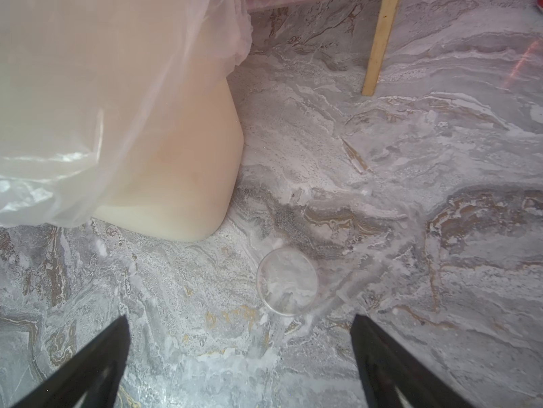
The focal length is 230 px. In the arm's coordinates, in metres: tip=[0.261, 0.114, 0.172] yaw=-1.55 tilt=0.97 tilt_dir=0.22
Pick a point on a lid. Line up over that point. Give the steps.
Lid: at (286, 280)
Going straight down, the gripper lands at: (283, 329)
Offset right in the image ≈ 0.007 m
Offset up in the image ≈ 0.044 m
Image right, in the arm's axes = (cos(yaw), sin(yaw)) = (cos(-1.55), sin(-1.55)) = (0.021, -1.000)
Image up, in the arm's axes = (-sin(yaw), cos(yaw)) = (1.000, 0.021)
Move = offset right × image right + offset up × image up = 0.007 × (0.021, -1.000) + 0.044 × (1.000, 0.021) = (0.044, -0.006) m
Goal = tip + move = (0.261, 0.114) + (0.044, -0.006) = (0.305, 0.108) m
Length of the move = √(0.044² + (-0.006)²) = 0.044 m
Lined up before moving (within 0.02 m)? 0.044 ≥ 0.02, so no
